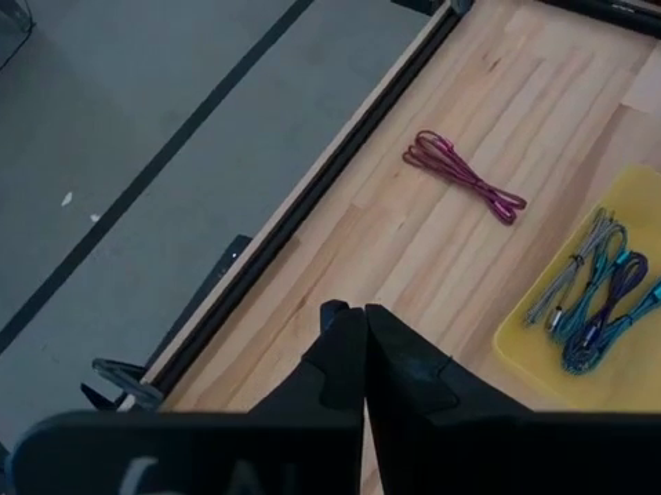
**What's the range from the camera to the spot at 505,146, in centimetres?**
57.5 centimetres

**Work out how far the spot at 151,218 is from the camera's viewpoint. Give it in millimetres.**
1627 millimetres

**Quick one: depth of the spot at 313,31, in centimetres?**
183.1 centimetres

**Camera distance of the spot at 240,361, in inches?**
20.8 inches

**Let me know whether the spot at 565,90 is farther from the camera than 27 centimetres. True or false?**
true

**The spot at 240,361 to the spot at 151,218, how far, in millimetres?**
1253 millimetres

